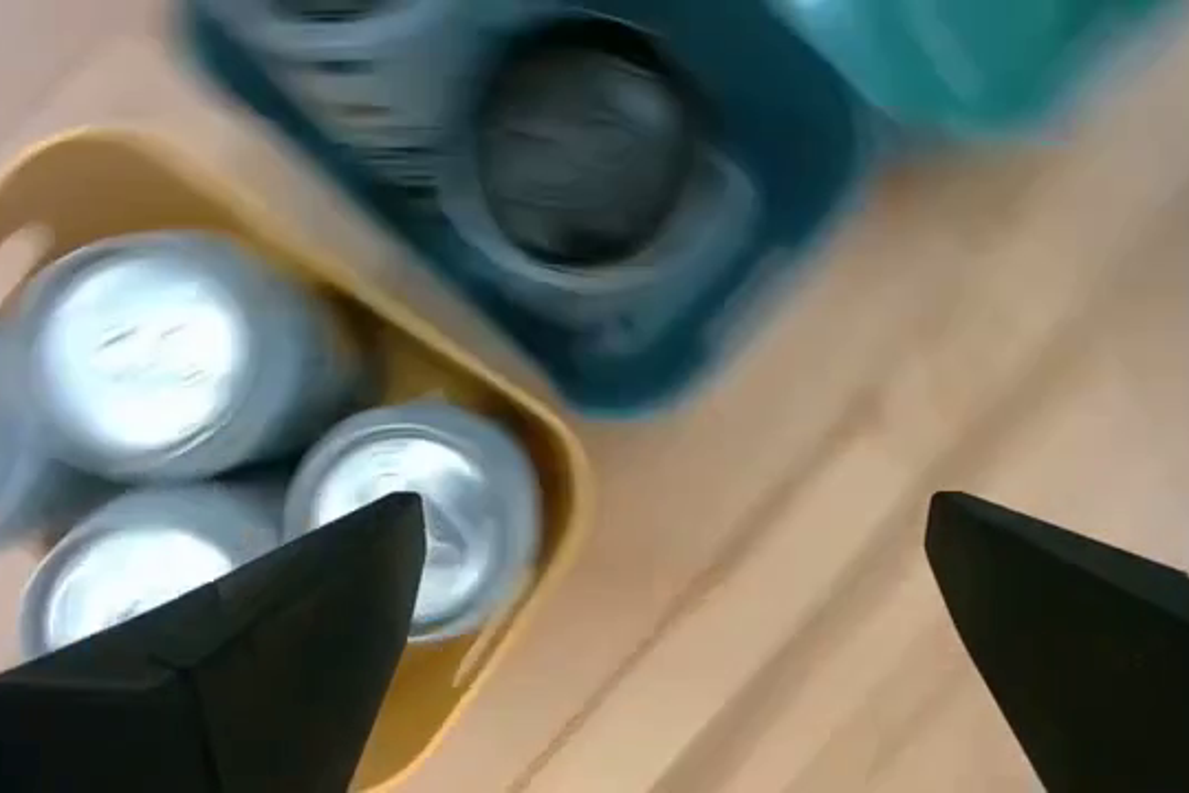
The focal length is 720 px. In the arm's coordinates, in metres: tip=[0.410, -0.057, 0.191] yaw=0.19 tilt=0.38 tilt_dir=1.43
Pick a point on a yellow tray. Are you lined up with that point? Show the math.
Yellow tray: at (97, 186)
Going straight down, the gripper lands at: (593, 451)
Gap right in the image ≈ -0.165 m
Gap up in the image ≈ 0.091 m
Image right, in the arm's axes = (cos(yaw), sin(yaw)) = (cos(0.19), sin(0.19)) = (0.982, 0.189)
Image up, in the arm's axes = (-sin(yaw), cos(yaw)) = (-0.189, 0.982)
Move = gap right × image right + gap up × image up = -0.165 × (0.982, 0.189) + 0.091 × (-0.189, 0.982) = (-0.179, 0.058) m
New position = tip + move = (0.410, -0.057) + (-0.179, 0.058) = (0.231, 0.001) m
Length of the move = √((-0.179)² + 0.058²) = 0.188 m
Lined up (within 0.02 m)? 0.188 ≥ 0.02, so no
